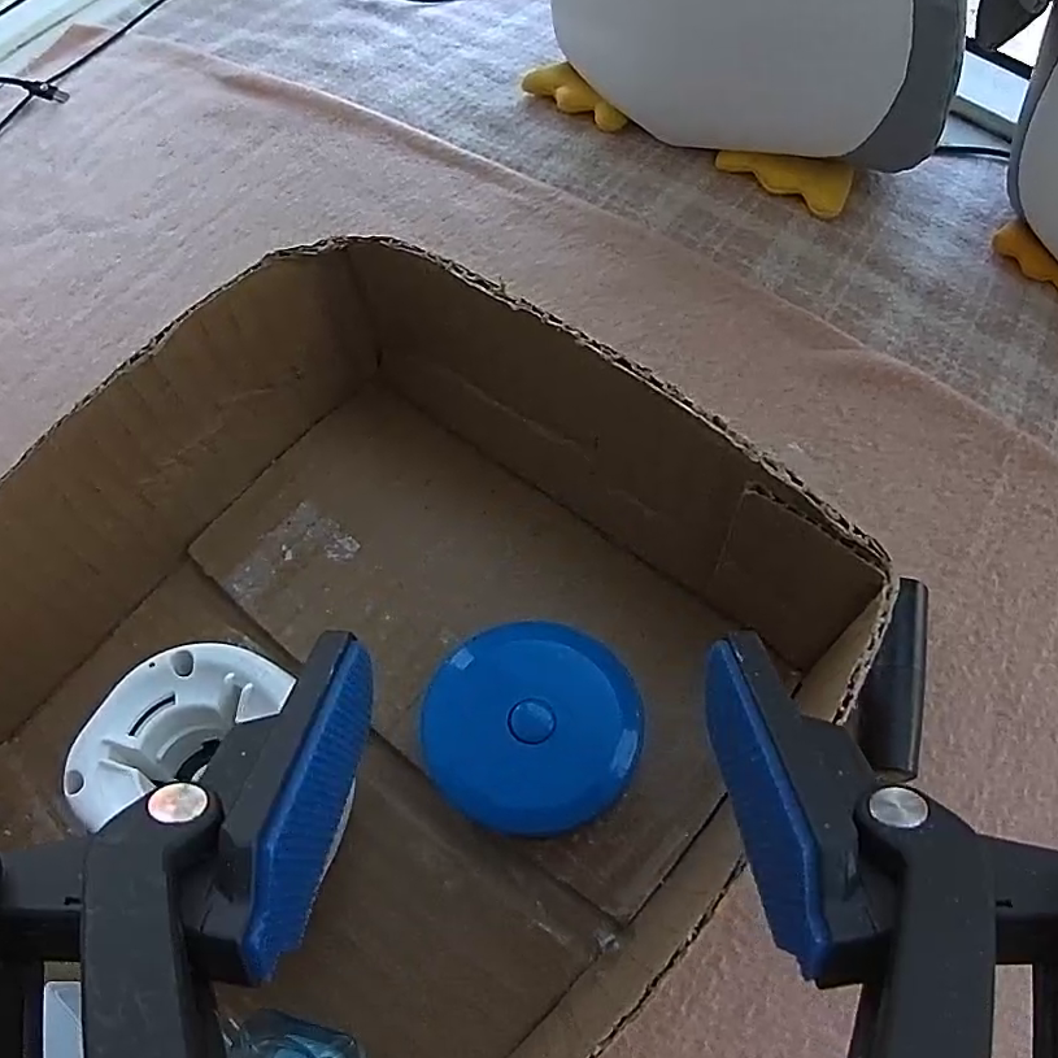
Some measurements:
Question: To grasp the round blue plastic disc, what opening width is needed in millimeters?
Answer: To grasp the round blue plastic disc, the gripper must open about 49 millimetres.

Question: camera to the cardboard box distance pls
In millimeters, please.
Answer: The camera's distance to the cardboard box comes out to 233 millimetres.

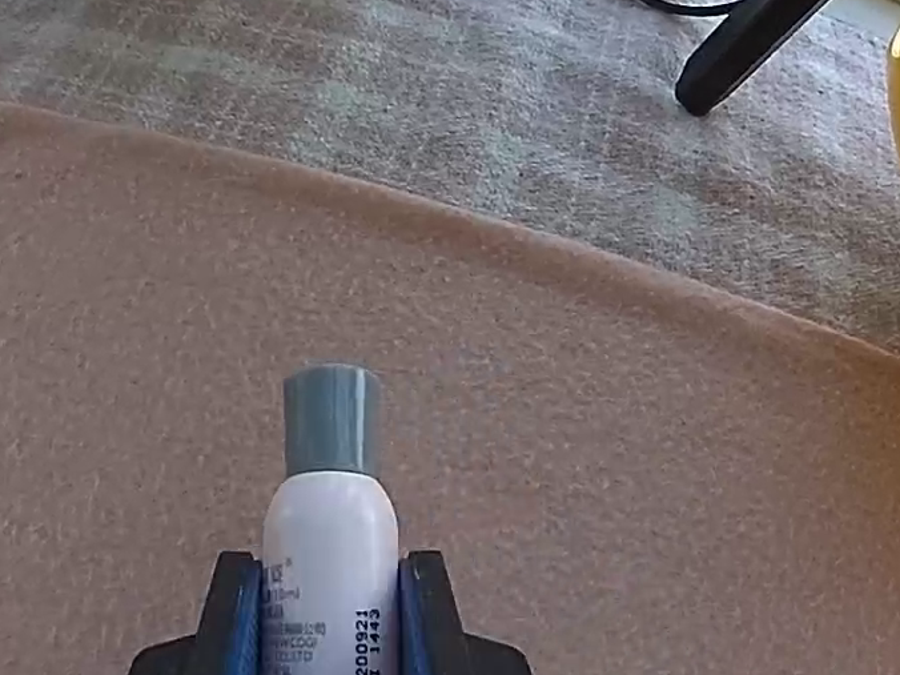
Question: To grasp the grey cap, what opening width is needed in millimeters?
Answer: To grasp the grey cap, the gripper must open about 14 millimetres.

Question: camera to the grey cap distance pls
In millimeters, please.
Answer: The camera's distance to the grey cap comes out to 125 millimetres.

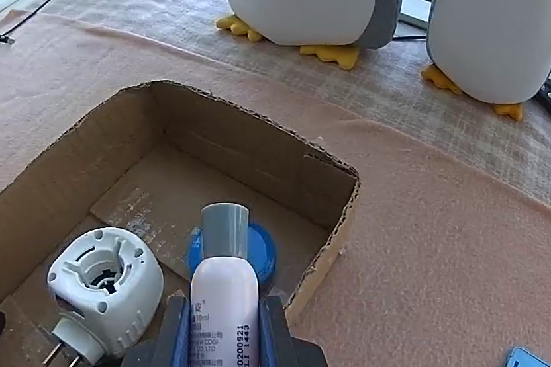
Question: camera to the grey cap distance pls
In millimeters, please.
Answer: The camera's distance to the grey cap comes out to 125 millimetres.

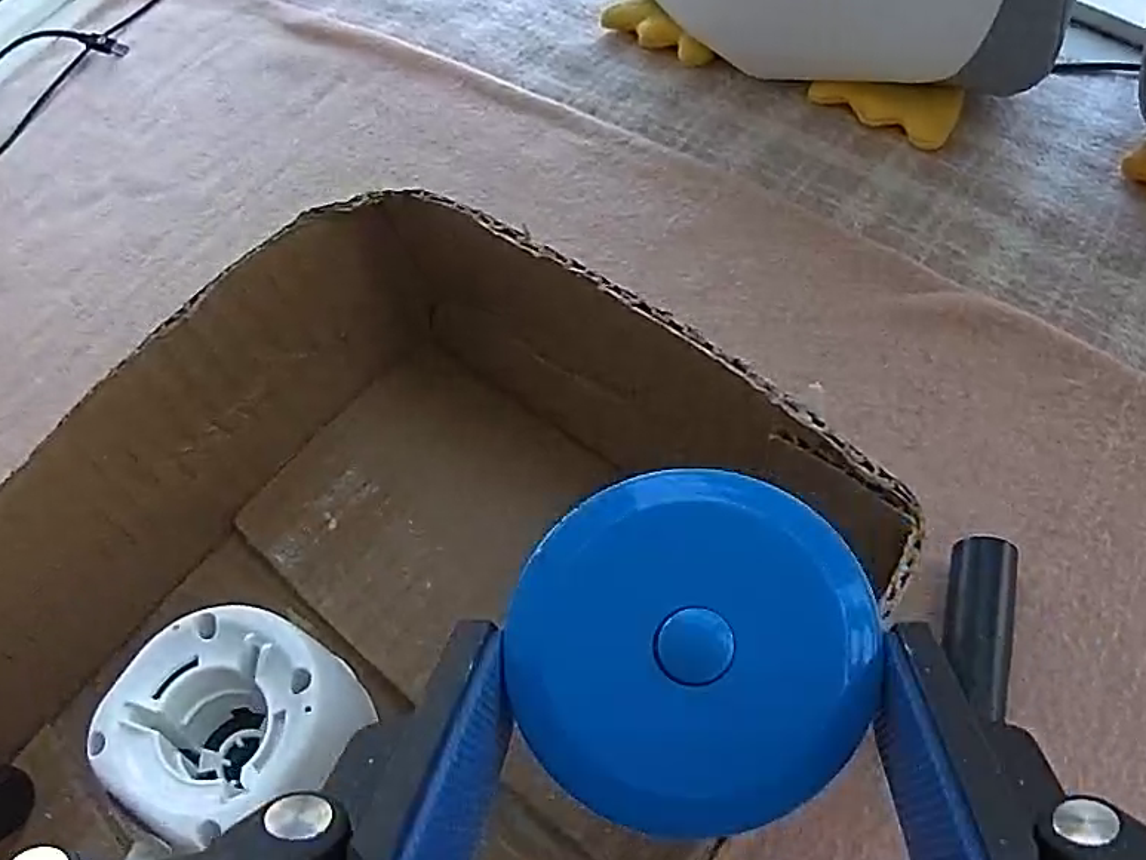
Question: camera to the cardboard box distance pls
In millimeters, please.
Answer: The camera's distance to the cardboard box comes out to 244 millimetres.

